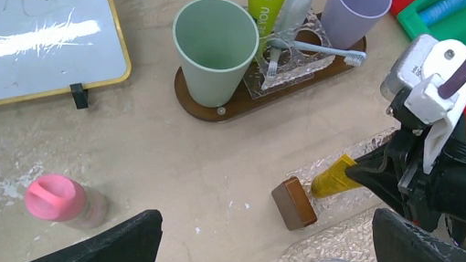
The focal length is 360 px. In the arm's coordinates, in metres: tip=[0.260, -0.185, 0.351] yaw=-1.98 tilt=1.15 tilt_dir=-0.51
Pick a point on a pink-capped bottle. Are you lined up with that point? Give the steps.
Pink-capped bottle: at (55, 197)
Where the gripper would land if it went straight down: (218, 252)
Gap right in the picture: about -0.152 m
Gap up in the picture: about 0.039 m
Picture right, in the arm's axes = (cos(yaw), sin(yaw)) = (cos(-1.98), sin(-1.98)) = (-0.398, -0.917)
Picture up, in the arm's axes = (-sin(yaw), cos(yaw)) = (0.917, -0.398)
Move = gap right * picture right + gap up * picture up = -0.152 * (-0.398, -0.917) + 0.039 * (0.917, -0.398) = (0.096, 0.124) m
Target = tip + move = (0.260, -0.185) + (0.096, 0.124) = (0.356, -0.061) m
Distance to move = sqrt(0.096^2 + 0.124^2) = 0.157 m
Lined up (within 0.02 m)? 0.157 >= 0.02, so no
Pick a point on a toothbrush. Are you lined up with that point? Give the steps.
Toothbrush: at (353, 57)
Where the gripper would land if it went straight down: (218, 252)
Gap right in the picture: about 0.129 m
Gap up in the picture: about 0.208 m
Picture right, in the arm's axes = (cos(yaw), sin(yaw)) = (cos(-1.98), sin(-1.98)) = (-0.398, -0.917)
Picture up, in the arm's axes = (-sin(yaw), cos(yaw)) = (0.917, -0.398)
Move = gap right * picture right + gap up * picture up = 0.129 * (-0.398, -0.917) + 0.208 * (0.917, -0.398) = (0.139, -0.201) m
Target = tip + move = (0.260, -0.185) + (0.139, -0.201) = (0.399, -0.386) m
Distance to move = sqrt(0.139^2 + (-0.201)^2) = 0.244 m
Lined up (within 0.02 m)? 0.244 >= 0.02, so no
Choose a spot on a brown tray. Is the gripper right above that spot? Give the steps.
Brown tray: at (241, 103)
Where the gripper would land if it went straight down: (218, 252)
Gap right in the picture: about 0.018 m
Gap up in the picture: about 0.197 m
Picture right, in the arm's axes = (cos(yaw), sin(yaw)) = (cos(-1.98), sin(-1.98)) = (-0.398, -0.917)
Picture up, in the arm's axes = (-sin(yaw), cos(yaw)) = (0.917, -0.398)
Move = gap right * picture right + gap up * picture up = 0.018 * (-0.398, -0.917) + 0.197 * (0.917, -0.398) = (0.173, -0.095) m
Target = tip + move = (0.260, -0.185) + (0.173, -0.095) = (0.433, -0.280) m
Distance to move = sqrt(0.173^2 + (-0.095)^2) = 0.197 m
Lined up (within 0.02 m)? 0.197 >= 0.02, so no
